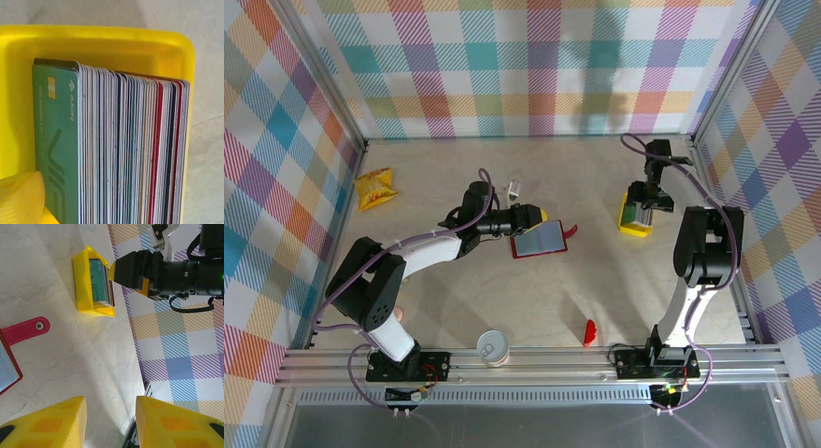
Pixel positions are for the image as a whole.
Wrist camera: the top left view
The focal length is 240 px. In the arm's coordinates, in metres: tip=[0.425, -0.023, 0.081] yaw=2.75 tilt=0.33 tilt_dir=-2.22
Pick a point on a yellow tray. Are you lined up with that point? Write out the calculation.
Yellow tray: pixel (85, 41)
Going straight down, the gripper lands at: (131, 166)
Gap right in the picture ≈ -0.020 m
Gap up in the picture ≈ 0.056 m
Picture right, in the arm's axes = (cos(yaw), sin(yaw)) = (cos(2.75), sin(2.75)) = (-0.924, 0.382)
Picture up, in the arm's axes = (-sin(yaw), cos(yaw)) = (-0.382, -0.924)
Move = gap right · picture right + gap up · picture up = -0.020 · (-0.924, 0.382) + 0.056 · (-0.382, -0.924) = (-0.003, -0.059) m
New position = tip + move = (0.425, -0.023) + (-0.003, -0.059) = (0.422, -0.082) m
Length of the move = √((-0.003)² + (-0.059)²) = 0.059 m
Lined up (within 0.02 m)? 0.059 ≥ 0.02, so no
